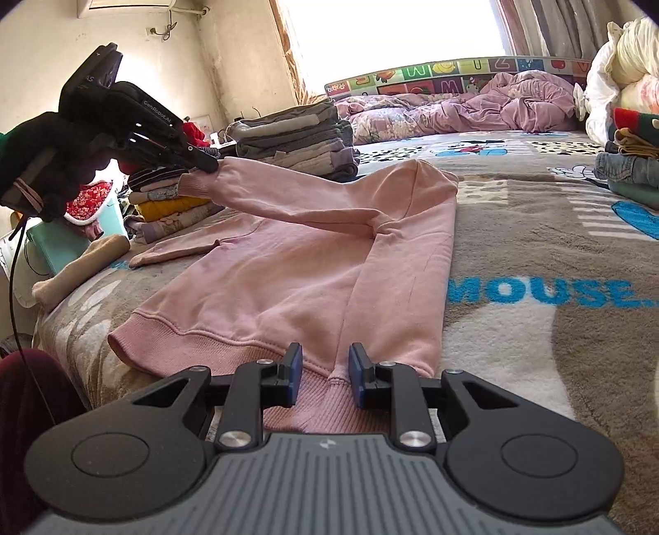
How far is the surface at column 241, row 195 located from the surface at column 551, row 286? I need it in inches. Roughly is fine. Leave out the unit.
11

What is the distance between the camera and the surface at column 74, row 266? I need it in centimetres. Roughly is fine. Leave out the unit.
47

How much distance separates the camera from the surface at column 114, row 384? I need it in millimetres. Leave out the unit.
202

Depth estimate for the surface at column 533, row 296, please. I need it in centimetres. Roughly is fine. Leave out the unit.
16

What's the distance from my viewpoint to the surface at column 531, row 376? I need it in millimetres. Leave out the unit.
117

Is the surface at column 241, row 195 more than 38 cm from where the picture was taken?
Nope.

